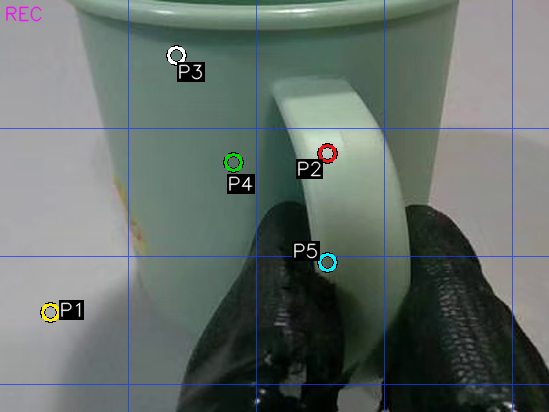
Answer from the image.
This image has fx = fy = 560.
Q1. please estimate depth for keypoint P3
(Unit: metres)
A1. 0.089m.

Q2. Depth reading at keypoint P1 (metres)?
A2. 0.155m.

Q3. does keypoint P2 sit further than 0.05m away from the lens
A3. Yes.

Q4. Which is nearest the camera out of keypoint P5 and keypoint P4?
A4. Keypoint P5.

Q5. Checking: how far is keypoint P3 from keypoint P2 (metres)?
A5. 0.034m.

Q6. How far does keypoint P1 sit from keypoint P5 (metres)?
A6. 0.113m.

